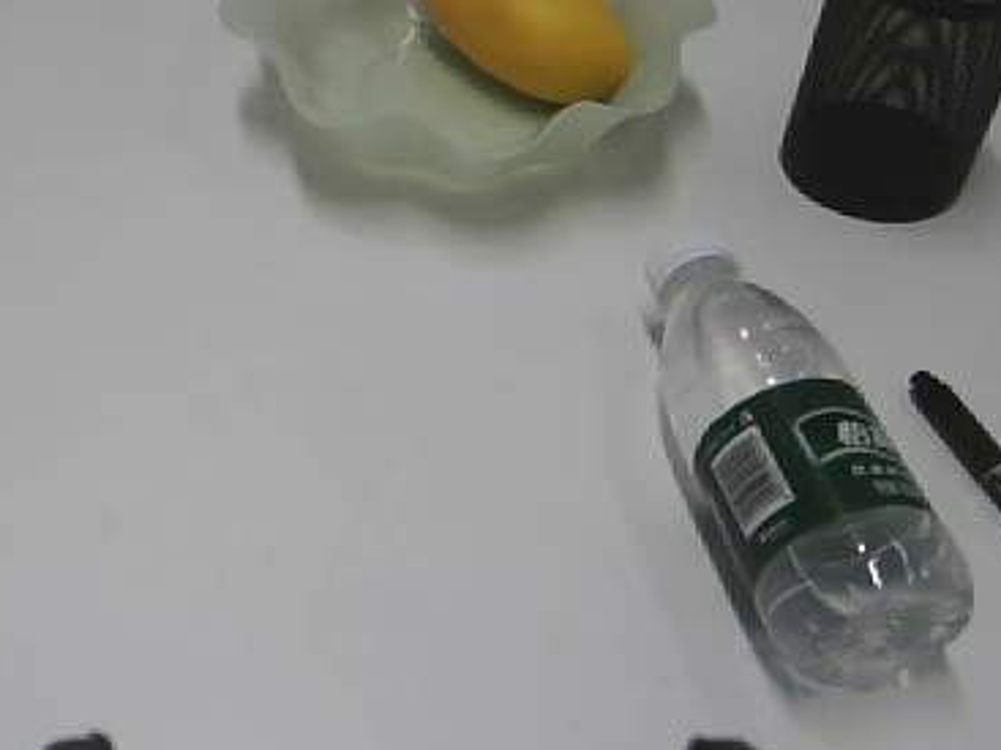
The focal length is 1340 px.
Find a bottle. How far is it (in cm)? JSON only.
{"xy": [808, 495], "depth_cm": 39.8}
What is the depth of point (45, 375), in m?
0.494
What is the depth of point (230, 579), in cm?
43.5
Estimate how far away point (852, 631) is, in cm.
39.1
